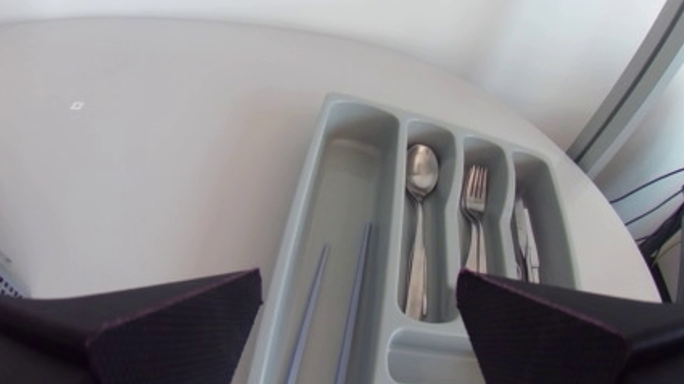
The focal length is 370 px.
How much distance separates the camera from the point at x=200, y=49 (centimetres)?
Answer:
51 centimetres.
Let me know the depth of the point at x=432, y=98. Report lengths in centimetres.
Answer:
54 centimetres.
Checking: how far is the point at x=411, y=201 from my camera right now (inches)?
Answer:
15 inches.
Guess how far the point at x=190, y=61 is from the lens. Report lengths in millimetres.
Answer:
486 millimetres.
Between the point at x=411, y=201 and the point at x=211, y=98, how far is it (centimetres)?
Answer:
28 centimetres.
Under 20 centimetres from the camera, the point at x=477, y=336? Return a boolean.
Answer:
True
